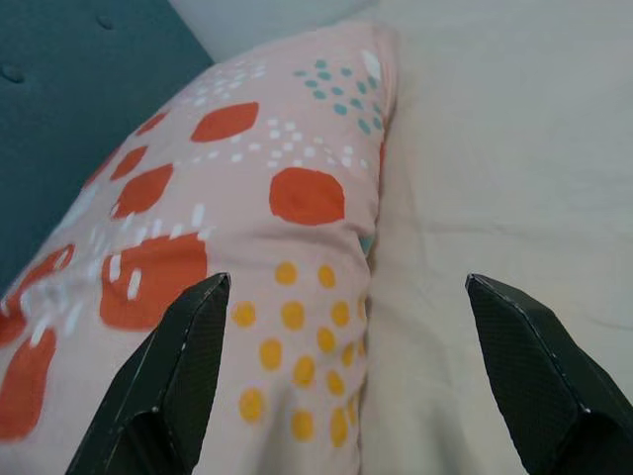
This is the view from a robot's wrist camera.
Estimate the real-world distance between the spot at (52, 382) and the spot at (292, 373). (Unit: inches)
Approximately 4.6 inches.
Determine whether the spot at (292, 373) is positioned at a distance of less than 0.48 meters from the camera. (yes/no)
Yes.
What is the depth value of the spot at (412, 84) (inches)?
Approximately 23.7 inches.
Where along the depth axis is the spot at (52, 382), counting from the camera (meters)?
Approximately 0.196 meters.
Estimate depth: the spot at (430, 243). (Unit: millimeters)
Approximately 341 millimeters.
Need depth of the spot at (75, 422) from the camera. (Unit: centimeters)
Approximately 17.9 centimeters.
